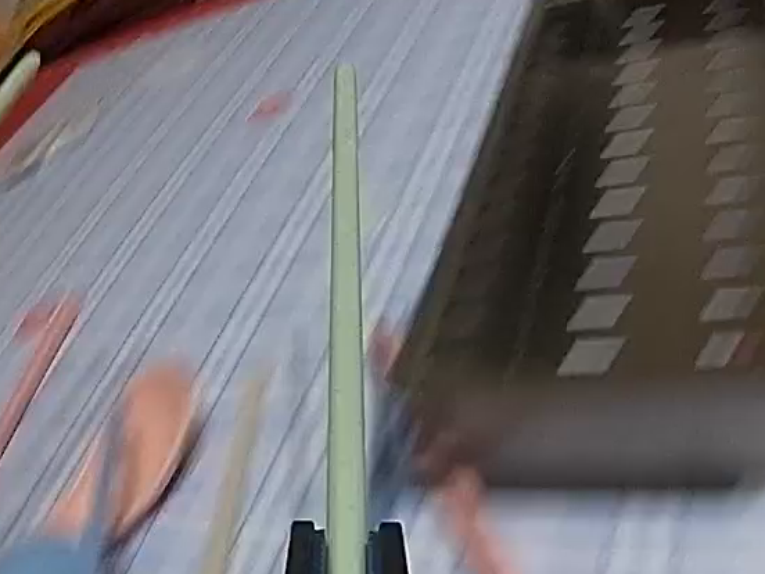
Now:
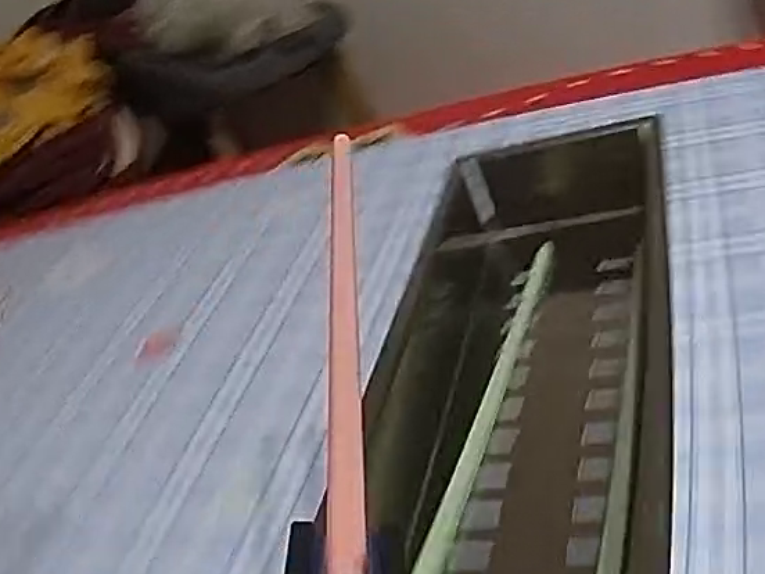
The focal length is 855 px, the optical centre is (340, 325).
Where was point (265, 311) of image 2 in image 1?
[378, 69]
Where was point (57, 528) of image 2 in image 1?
[176, 273]
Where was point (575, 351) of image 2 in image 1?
[697, 88]
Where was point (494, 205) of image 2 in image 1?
out of view
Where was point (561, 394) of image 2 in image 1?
[688, 105]
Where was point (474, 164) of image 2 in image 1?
out of view
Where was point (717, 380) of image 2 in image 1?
out of view
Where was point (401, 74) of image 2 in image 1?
out of view
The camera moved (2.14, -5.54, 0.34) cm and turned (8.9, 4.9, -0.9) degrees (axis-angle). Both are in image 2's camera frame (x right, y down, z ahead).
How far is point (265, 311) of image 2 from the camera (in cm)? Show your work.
Match in image 1: (378, 69)
Lens distortion: too large to triangulate
Depth by eye: about 42.5 cm
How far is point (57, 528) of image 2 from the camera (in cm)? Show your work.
Match in image 1: (176, 273)
Lens distortion: too large to triangulate
Depth by eye: about 34.4 cm
